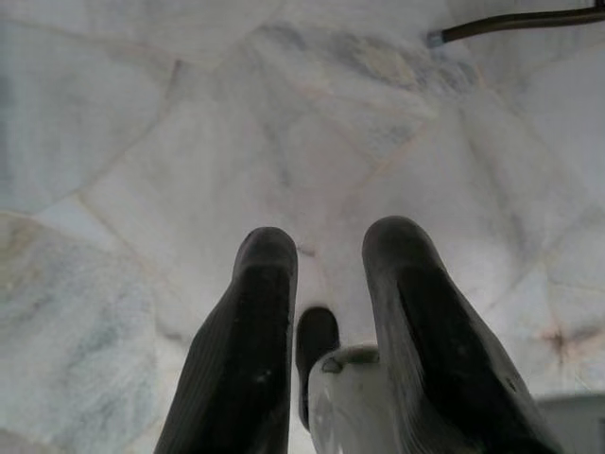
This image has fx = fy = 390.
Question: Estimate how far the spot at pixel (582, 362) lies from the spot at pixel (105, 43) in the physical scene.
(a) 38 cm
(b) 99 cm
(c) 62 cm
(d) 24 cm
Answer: (b)

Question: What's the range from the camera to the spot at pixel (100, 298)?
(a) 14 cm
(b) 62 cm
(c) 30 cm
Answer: (b)

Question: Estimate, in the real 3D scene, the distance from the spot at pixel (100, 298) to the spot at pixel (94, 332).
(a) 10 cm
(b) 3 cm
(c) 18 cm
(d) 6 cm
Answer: (d)

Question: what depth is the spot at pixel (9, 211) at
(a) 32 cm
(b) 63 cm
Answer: (b)

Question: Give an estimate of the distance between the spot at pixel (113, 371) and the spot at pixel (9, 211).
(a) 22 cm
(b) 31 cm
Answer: (b)

